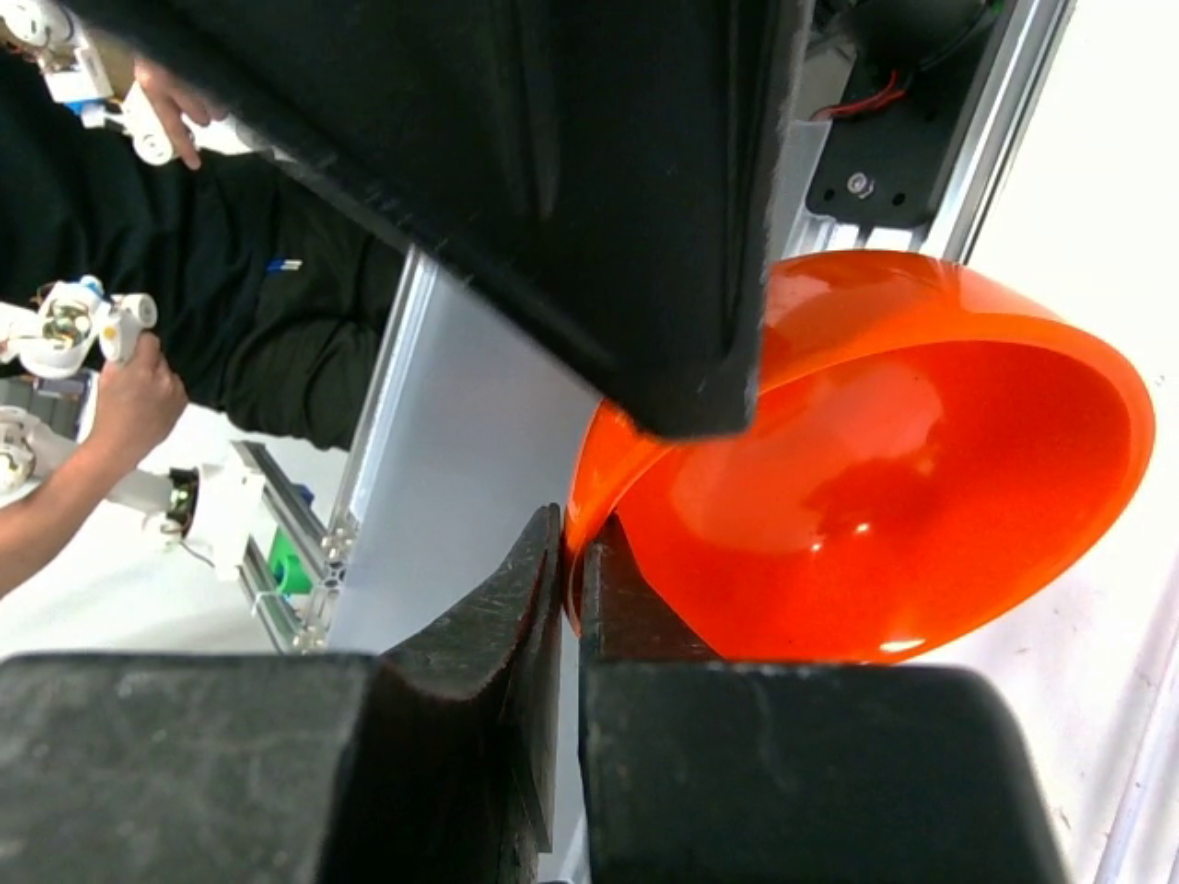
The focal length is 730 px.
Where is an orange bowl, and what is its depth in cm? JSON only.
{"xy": [947, 442], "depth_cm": 16.4}
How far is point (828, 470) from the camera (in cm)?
17.7
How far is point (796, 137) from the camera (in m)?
0.400
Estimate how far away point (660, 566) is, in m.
0.173
